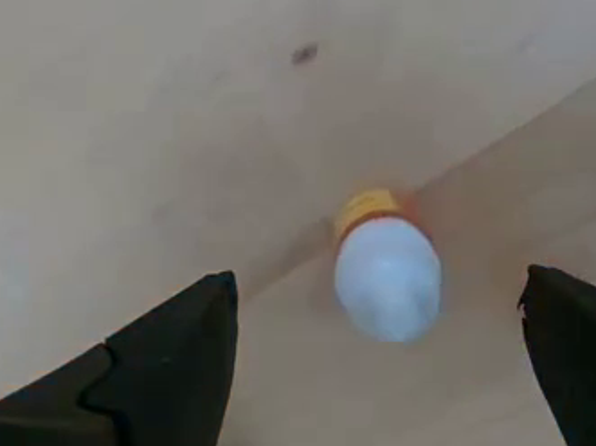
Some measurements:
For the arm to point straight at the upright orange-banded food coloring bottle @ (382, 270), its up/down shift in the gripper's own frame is 1.4 cm up.
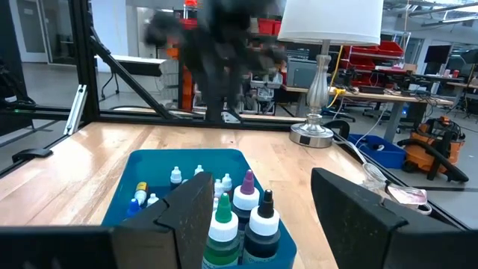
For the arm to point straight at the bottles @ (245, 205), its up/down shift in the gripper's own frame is 10.1 cm down.
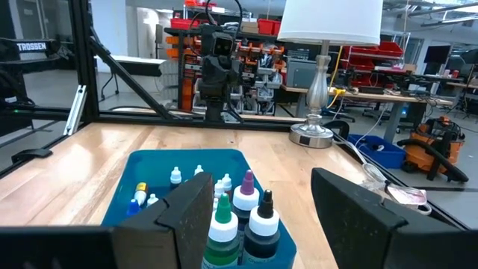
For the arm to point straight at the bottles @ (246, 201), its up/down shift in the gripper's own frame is 9.3 cm down.
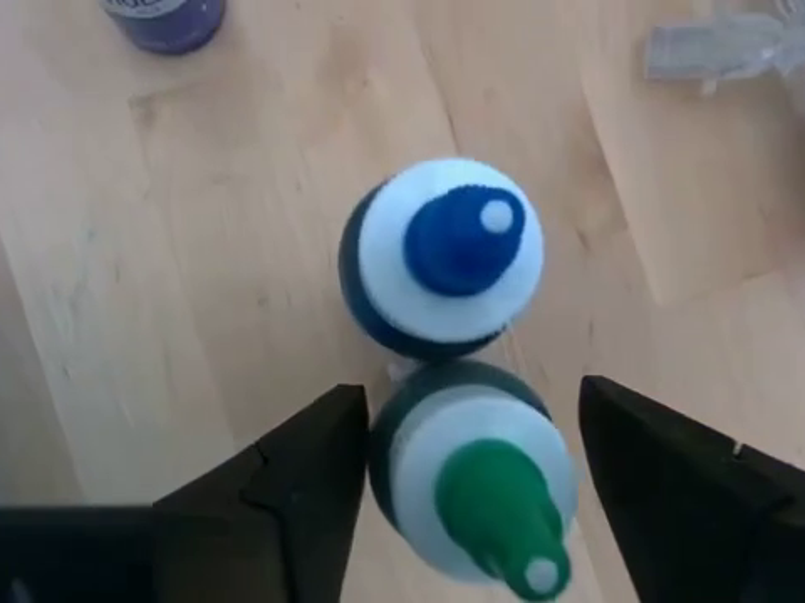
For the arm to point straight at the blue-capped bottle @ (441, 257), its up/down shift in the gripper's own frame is 3.6 cm up.
